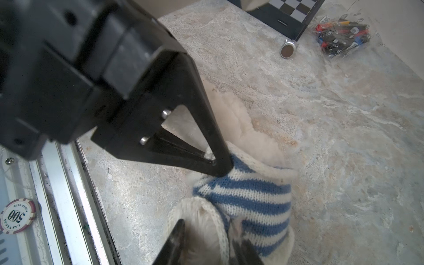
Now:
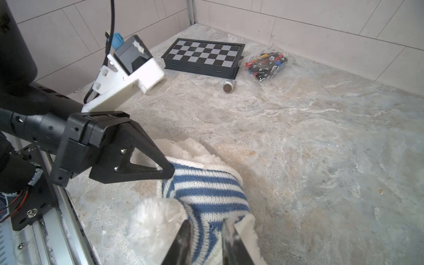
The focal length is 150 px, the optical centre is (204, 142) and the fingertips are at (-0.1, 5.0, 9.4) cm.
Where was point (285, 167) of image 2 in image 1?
[324, 172]
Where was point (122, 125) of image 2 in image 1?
[182, 58]
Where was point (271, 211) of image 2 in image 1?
[297, 213]
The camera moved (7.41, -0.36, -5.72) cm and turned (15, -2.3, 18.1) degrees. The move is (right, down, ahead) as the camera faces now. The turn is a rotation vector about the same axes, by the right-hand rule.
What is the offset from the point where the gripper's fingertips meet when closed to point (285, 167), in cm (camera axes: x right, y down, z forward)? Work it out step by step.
In image 1: (324, 172)
Lens distortion: small
With the camera's turn undone = (324, 172) rotated by (-15, 2.3, -18.1) degrees = (352, 172)
Parallax in x = 352 - 285 = 67 px
Pixels from centre = 352 - 204 = 148 px
Depth = (focal length × move right - pixels from centre × move ahead) / parallax = (150 × 7.41 - 148 × (-5.72)) / 67 = (1111.5 - (-846.56)) / 67 = 1958.06 / 67 = 29.2 cm
Right of the camera ≈ 15.9 cm
Down from the camera ≈ 4.7 cm
From the fingertips = (right, down, depth) - fingertips = (15.9, 4.7, 29.2) - (-0.1, 5.0, 9.4) = (16.0, -0.3, 19.8) cm
Between the fingers? no
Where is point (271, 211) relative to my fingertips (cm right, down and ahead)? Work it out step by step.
In image 1: (297, 213)
Lens distortion: small
With the camera's turn undone = (297, 213) rotated by (-15, 2.3, -18.1) degrees = (348, 229)
Parallax in x = 348 - 271 = 77 px
Pixels from centre = 348 - 204 = 144 px
Depth = (focal length × move right - pixels from centre × move ahead) / parallax = (150 × 7.41 - 144 × (-5.72)) / 77 = (1111.5 - (-823.68)) / 77 = 1935.18 / 77 = 25.1 cm
Right of the camera ≈ 11.4 cm
Down from the camera ≈ 10.8 cm
From the fingertips = (right, down, depth) - fingertips = (11.4, 10.8, 25.1) - (-0.1, 5.0, 9.4) = (11.5, 5.8, 15.7) cm
Between the fingers? no
